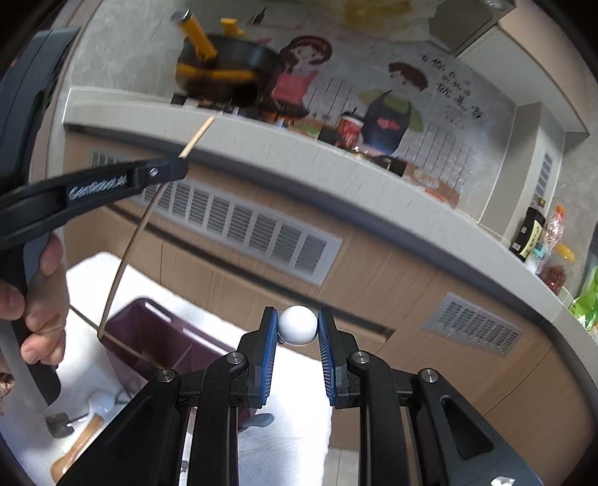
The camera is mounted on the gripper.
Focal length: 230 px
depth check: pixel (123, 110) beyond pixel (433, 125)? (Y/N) N
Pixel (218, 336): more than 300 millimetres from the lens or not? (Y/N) Y
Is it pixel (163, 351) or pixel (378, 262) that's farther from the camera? Pixel (378, 262)
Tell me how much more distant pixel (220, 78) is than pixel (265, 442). About 178 millimetres
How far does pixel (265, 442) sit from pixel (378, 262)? About 298 millimetres
